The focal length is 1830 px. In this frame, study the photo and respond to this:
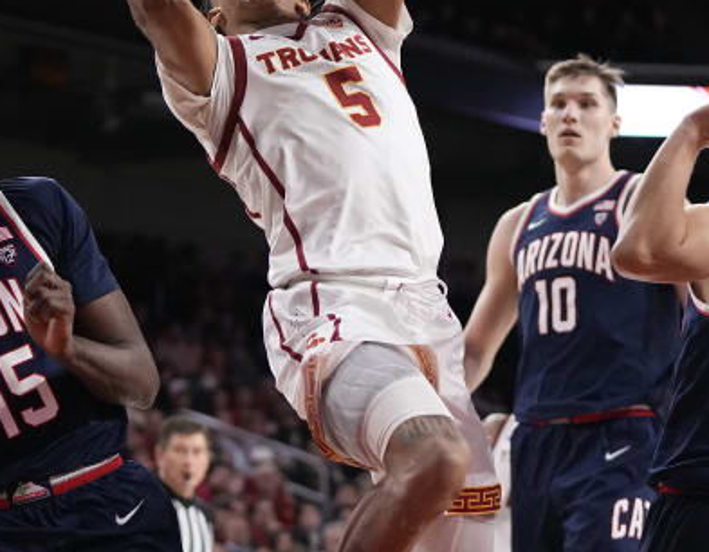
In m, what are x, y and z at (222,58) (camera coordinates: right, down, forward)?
(-0.36, -0.59, 5.00)

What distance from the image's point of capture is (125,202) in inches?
902

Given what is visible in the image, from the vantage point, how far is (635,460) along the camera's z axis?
645 cm

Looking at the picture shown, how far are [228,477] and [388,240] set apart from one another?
30.4ft

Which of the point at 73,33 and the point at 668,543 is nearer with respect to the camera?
the point at 668,543

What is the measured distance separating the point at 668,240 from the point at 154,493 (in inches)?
56.7

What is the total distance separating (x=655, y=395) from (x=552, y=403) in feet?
1.24

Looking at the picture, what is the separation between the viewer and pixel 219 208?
76.3 feet

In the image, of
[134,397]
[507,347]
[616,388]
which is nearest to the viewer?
[134,397]

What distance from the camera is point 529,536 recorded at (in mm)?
6584

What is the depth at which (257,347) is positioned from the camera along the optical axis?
19.4 m

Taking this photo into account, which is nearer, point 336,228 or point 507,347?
point 336,228

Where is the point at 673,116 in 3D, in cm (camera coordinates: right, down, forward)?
(277, -139, 1579)

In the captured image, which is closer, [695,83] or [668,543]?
[668,543]

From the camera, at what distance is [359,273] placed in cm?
486

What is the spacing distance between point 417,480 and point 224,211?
747 inches

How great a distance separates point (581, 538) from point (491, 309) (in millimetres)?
987

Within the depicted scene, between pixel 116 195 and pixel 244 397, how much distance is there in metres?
6.79

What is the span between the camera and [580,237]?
258 inches

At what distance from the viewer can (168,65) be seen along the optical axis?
4.99 meters

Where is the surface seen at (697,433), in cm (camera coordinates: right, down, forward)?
(87, 40, 464)

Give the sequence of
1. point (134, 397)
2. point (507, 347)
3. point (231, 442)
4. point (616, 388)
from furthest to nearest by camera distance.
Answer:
point (507, 347) → point (231, 442) → point (616, 388) → point (134, 397)

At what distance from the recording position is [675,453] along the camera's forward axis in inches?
184
